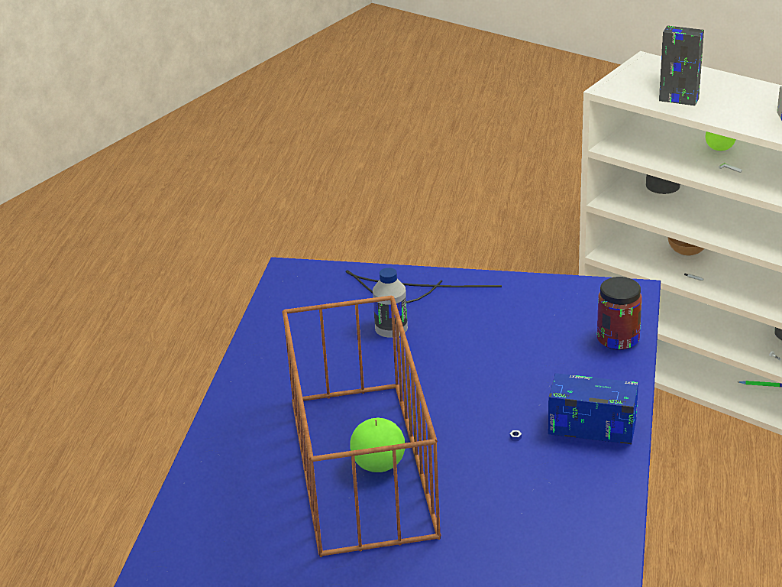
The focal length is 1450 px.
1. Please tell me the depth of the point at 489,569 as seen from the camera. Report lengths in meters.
2.03
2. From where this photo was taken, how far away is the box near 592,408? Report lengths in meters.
2.22
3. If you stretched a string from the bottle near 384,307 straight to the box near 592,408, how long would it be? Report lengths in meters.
0.44
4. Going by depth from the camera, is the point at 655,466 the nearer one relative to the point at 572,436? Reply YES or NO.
NO
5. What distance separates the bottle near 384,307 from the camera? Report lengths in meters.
2.47
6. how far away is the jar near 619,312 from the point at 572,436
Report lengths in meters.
0.25
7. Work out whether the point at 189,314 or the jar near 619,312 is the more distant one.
point at 189,314
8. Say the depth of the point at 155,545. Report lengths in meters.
2.10
